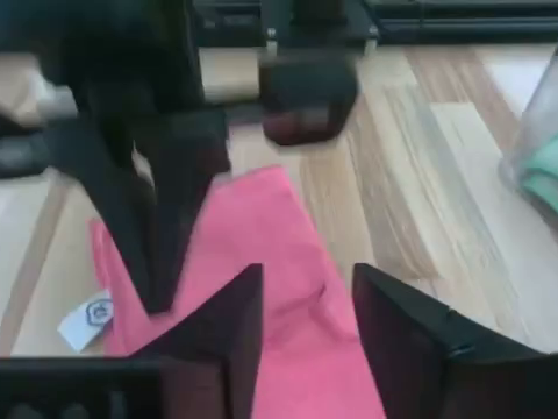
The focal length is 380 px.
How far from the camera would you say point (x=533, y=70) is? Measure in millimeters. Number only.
399
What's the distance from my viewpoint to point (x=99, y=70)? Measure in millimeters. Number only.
141
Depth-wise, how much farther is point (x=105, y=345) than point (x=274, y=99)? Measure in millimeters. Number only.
60
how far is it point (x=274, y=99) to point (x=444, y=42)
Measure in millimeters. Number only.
363
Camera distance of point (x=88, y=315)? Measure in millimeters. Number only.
223
